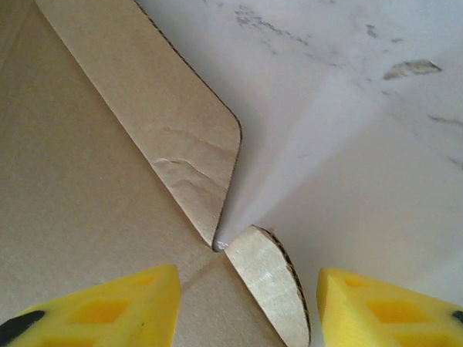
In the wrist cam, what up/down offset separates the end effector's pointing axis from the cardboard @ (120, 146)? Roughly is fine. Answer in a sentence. Jog 0.02m up.
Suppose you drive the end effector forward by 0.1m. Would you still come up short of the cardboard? nope
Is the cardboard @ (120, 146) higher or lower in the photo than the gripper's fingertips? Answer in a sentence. In the photo, the cardboard @ (120, 146) appears higher than the gripper's fingertips.
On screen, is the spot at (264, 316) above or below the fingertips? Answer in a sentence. In the image, the spot at (264, 316) is below the fingertips.
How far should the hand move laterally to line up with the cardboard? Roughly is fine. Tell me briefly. About 0.06m to the left.
